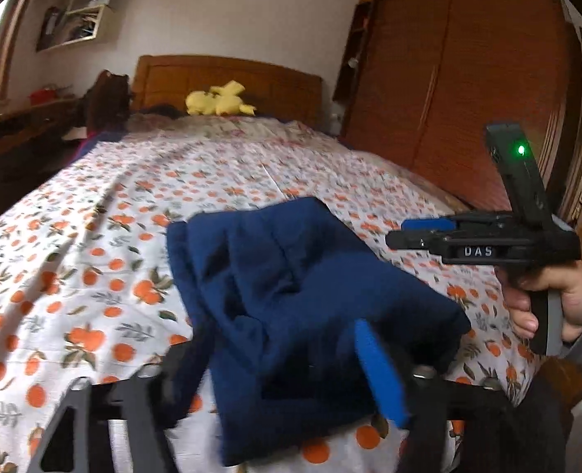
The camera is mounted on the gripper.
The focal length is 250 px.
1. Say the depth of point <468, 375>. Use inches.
7.7 inches.
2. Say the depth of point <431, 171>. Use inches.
43.4 inches.
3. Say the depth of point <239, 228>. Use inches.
11.9 inches.
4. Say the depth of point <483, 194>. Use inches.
33.4 inches.
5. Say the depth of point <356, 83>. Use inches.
62.9 inches.
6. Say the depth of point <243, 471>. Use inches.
4.0 inches.
